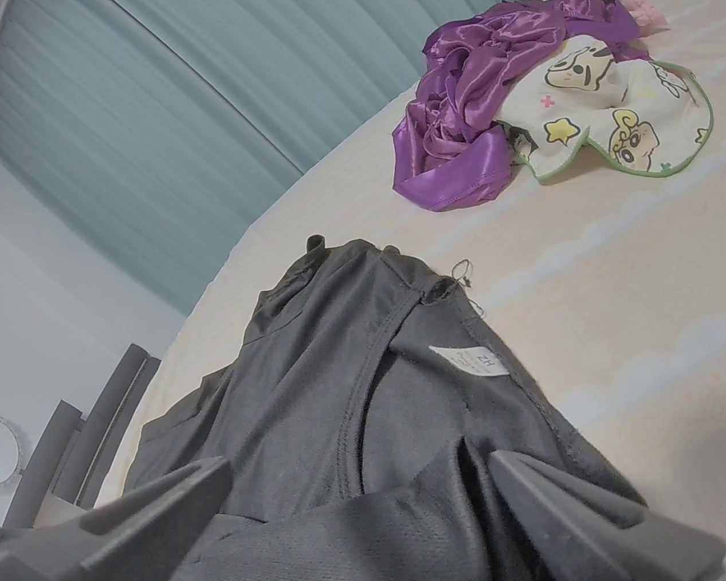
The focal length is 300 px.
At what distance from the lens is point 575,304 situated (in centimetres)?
11.9

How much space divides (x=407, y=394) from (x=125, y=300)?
262.1 centimetres

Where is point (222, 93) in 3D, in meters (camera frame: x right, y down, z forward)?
(-0.713, -1.033, 1.293)

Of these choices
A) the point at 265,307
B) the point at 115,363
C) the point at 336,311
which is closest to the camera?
the point at 336,311

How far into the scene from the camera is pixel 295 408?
188mm

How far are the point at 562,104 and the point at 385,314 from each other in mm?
173

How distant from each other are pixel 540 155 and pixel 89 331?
259.7 centimetres

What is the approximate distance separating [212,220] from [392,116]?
1437mm

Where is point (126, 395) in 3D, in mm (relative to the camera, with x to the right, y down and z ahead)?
(-1650, 709, 1637)

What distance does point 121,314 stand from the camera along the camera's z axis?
188.3cm

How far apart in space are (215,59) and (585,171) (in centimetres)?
173.1

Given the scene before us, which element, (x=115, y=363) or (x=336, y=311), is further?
(x=115, y=363)

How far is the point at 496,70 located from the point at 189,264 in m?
2.27

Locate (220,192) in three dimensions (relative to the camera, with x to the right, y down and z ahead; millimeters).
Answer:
(-850, -597, 1645)

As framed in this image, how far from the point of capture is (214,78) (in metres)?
1.24

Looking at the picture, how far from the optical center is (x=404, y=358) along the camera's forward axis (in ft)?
0.54

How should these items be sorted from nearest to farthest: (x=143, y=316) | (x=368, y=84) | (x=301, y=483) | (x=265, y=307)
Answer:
(x=301, y=483)
(x=265, y=307)
(x=368, y=84)
(x=143, y=316)

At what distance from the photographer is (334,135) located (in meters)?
1.43

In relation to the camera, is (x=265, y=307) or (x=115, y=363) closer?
(x=265, y=307)

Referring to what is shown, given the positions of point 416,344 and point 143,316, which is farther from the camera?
point 143,316

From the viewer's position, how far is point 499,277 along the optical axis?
16.2cm

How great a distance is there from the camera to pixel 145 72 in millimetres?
1172

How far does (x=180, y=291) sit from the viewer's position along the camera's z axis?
7.032 feet
